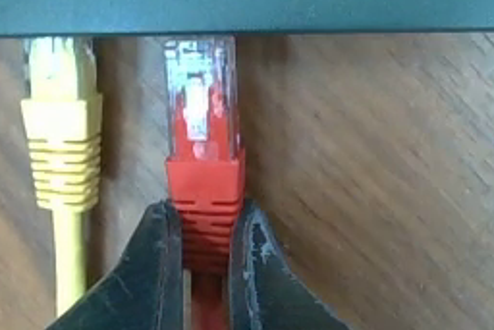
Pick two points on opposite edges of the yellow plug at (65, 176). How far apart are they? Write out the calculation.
True span ≈ 1.3 cm
Edges: (33, 176), (99, 176)
Apparent span = 99 - 33 = 66 px
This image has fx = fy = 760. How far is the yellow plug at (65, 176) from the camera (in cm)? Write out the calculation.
Distance = focal length * true span / apparent span = 760 * 1.3 / 66 = 15.0 cm
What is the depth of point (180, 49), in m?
0.127
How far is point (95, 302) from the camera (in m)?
0.095
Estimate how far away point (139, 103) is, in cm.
15.4
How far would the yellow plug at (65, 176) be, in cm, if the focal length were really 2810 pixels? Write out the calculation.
Distance = focal length * true span / apparent span = 2810 * 1.3 / 66 = 55.3 cm
